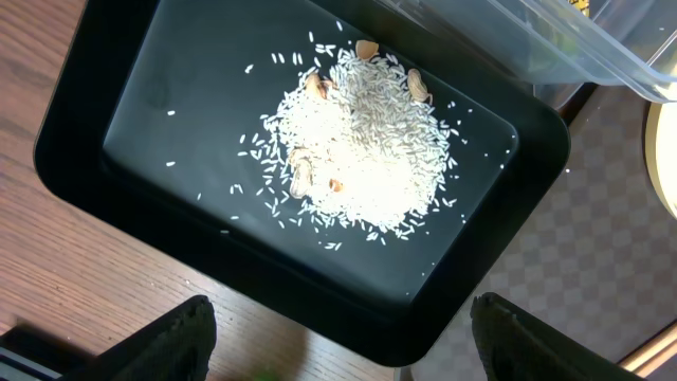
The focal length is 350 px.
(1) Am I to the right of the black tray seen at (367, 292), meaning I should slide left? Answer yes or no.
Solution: no
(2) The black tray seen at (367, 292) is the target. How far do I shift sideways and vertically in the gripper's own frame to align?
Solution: 2.0 centimetres to the right, then 10.8 centimetres down
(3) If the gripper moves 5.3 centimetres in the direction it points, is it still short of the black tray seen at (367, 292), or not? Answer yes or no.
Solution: yes
